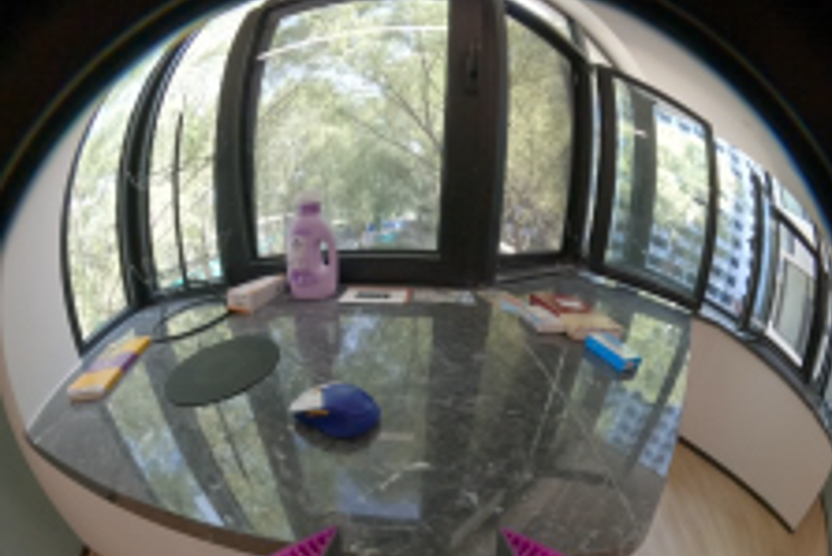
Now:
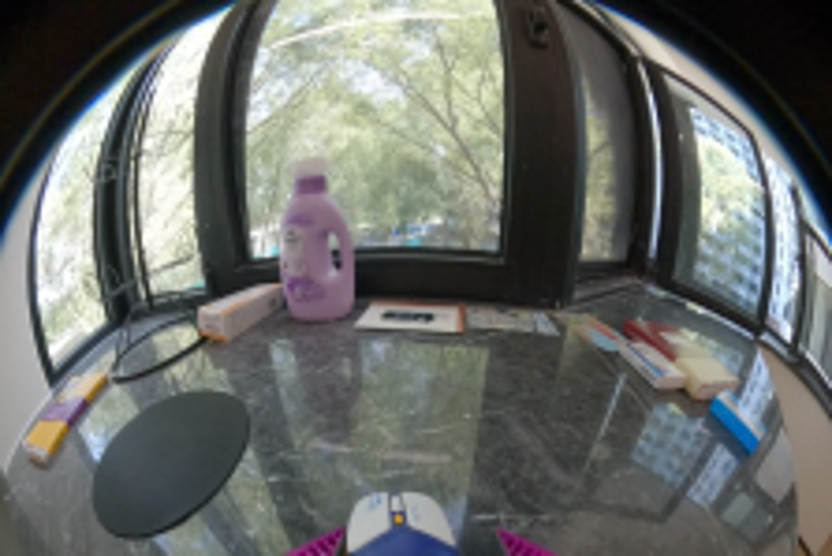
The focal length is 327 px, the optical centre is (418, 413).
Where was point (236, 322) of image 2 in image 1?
[257, 300]
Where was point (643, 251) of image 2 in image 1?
[577, 243]
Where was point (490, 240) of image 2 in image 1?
[432, 239]
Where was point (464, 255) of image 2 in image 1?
[411, 253]
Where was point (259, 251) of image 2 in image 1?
[265, 251]
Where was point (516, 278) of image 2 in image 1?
[449, 267]
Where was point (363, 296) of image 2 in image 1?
[343, 283]
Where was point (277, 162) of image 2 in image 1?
[280, 184]
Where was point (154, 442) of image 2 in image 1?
[214, 363]
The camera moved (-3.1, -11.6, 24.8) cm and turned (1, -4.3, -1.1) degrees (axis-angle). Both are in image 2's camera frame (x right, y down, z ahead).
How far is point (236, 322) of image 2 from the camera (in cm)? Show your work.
Same point in image 1: (257, 300)
Lens distortion: too large to triangulate
Depth ≈ 46.3 cm
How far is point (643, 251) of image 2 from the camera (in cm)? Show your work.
Same point in image 1: (577, 243)
Lens distortion: too large to triangulate
Depth ≈ 85.3 cm
